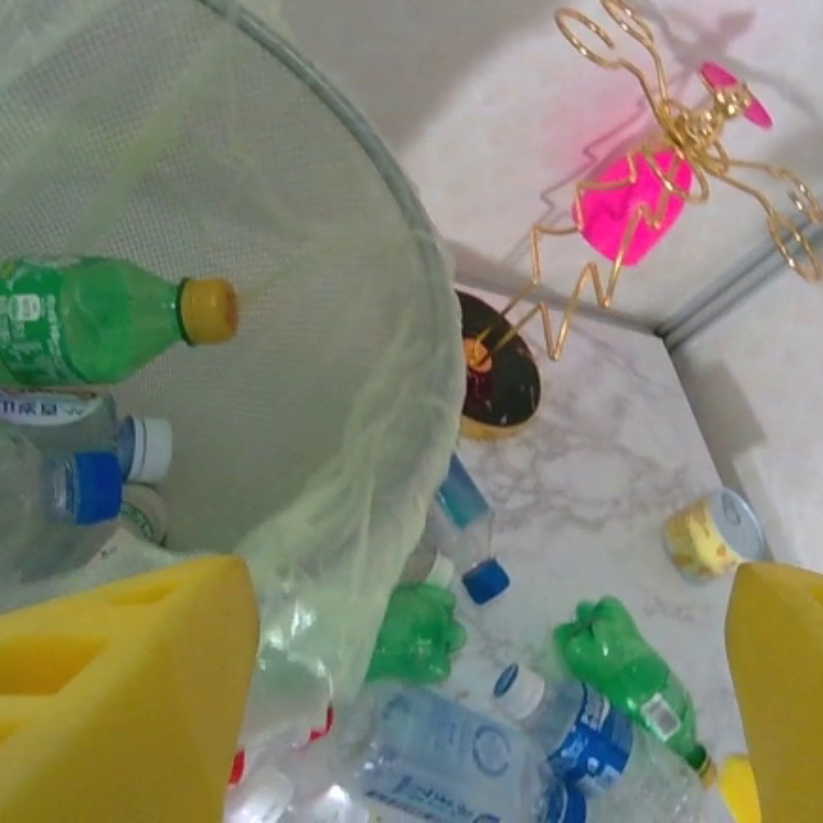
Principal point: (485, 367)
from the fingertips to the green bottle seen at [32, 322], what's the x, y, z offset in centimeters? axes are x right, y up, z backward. [-19.4, 4.9, -21.7]
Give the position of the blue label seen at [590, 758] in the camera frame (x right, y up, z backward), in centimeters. [6.7, -24.8, -46.6]
